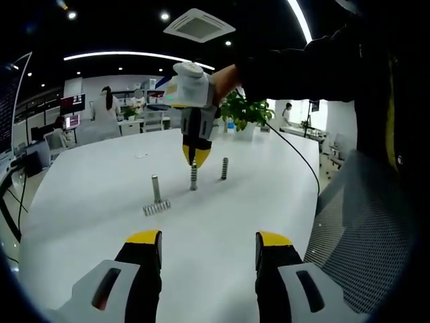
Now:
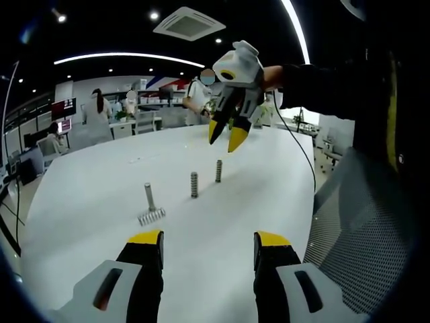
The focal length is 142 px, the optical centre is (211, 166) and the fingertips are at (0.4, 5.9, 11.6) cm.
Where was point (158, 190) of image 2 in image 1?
[164, 184]
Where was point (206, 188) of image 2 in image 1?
[211, 184]
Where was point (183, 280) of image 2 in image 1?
[182, 278]
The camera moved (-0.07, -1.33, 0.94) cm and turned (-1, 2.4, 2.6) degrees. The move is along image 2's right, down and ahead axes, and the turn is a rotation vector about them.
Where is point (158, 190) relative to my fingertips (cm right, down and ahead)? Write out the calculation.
Match in image 1: (164, 184)
Lens distortion: small
Corrected for the turn = (164, 184) rotated by (1, -2.4, -2.6) degrees = (158, 184)
Shift in y = 184 - 190 = -6 px, too small to triangulate
Depth ≈ 32.0 cm
Right of the camera ≈ -12.6 cm
Down from the camera ≈ 5.7 cm
Offset = (right, down, depth) - fingertips = (-12.6, 5.7, 32.0) - (0.4, 5.9, 11.6) = (-13.0, -0.2, 20.4) cm
Would closing now pinch that exact spot? no
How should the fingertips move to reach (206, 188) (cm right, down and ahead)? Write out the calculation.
Match in image 1: (211, 184)
Lens distortion: small
Corrected for the turn = (211, 184) rotated by (1, -2.4, -2.6) degrees = (206, 182)
Shift in y = 182 - 188 = -6 px, too small to triangulate
Depth ≈ 33.8 cm
Right of the camera = (x - centre x) × depth / focal length = (206 - 211) × 33.8 / 142 = -1.2 cm
Down from the camera = (y - centre y) × depth / focal length = (188 - 166) × 33.8 / 142 = 5.2 cm
Offset = (right, down, depth) - fingertips = (-1.2, 5.2, 33.8) - (0.4, 5.9, 11.6) = (-1.6, -0.7, 22.2) cm
Would closing now pinch that exact spot? no
